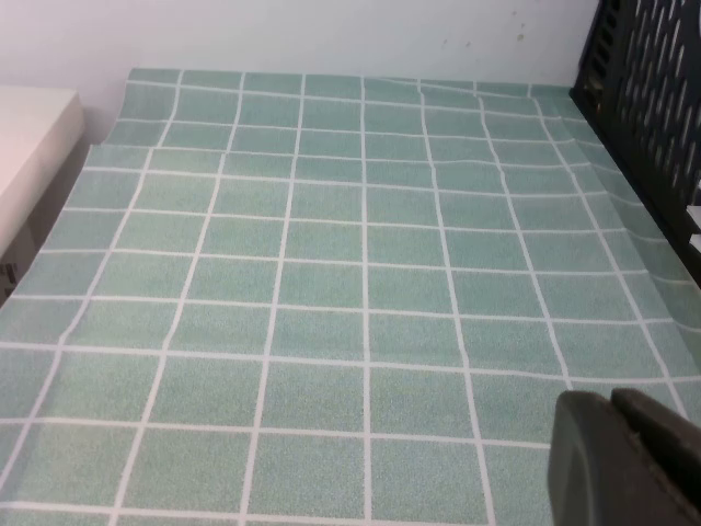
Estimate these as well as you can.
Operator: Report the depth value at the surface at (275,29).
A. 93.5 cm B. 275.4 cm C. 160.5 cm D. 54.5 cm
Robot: D. 54.5 cm
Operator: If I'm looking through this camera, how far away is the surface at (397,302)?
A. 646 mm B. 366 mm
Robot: B. 366 mm
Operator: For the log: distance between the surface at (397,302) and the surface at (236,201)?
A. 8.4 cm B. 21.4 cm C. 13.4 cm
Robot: C. 13.4 cm
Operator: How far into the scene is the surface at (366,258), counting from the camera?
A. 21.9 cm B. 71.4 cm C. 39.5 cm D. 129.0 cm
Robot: C. 39.5 cm
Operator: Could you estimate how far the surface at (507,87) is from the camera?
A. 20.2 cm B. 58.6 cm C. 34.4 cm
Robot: B. 58.6 cm
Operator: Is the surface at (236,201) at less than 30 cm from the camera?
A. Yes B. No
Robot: B. No
